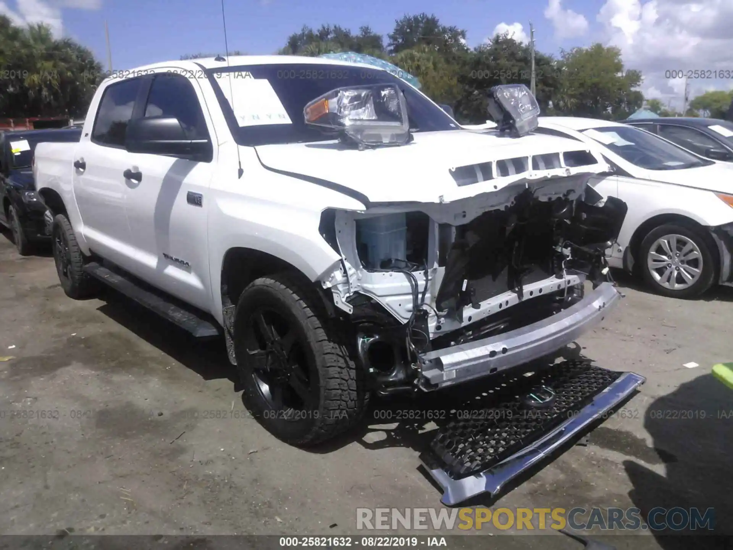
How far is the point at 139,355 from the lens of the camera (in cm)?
494

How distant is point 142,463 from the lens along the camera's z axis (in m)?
3.44

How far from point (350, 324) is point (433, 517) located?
98 cm

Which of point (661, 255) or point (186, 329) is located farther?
point (661, 255)

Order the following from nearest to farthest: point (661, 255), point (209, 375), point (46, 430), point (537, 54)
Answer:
1. point (46, 430)
2. point (209, 375)
3. point (661, 255)
4. point (537, 54)

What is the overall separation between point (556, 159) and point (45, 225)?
7.03 m

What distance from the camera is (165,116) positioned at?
13.6ft

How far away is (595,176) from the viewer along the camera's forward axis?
3.65 metres

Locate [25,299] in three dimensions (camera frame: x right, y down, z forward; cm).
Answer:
(-352, 25, 657)

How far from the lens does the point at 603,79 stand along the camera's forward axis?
48.5 meters

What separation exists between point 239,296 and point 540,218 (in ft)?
5.80

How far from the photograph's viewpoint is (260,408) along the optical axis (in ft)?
12.0

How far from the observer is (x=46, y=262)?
8312 millimetres

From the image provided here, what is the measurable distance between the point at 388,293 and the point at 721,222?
13.7 feet

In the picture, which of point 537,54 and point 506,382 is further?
point 537,54

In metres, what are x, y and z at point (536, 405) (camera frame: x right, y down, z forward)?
(0.92, 0.70, 3.44)

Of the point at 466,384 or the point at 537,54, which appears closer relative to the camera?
the point at 466,384

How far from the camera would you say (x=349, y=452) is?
11.5 feet

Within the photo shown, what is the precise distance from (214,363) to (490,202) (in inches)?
102

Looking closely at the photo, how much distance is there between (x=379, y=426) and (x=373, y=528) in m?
0.87

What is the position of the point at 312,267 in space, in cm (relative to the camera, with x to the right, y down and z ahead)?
(-25, -4, 293)

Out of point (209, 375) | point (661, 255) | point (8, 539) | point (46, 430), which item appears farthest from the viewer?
point (661, 255)

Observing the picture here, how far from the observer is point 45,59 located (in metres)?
35.2
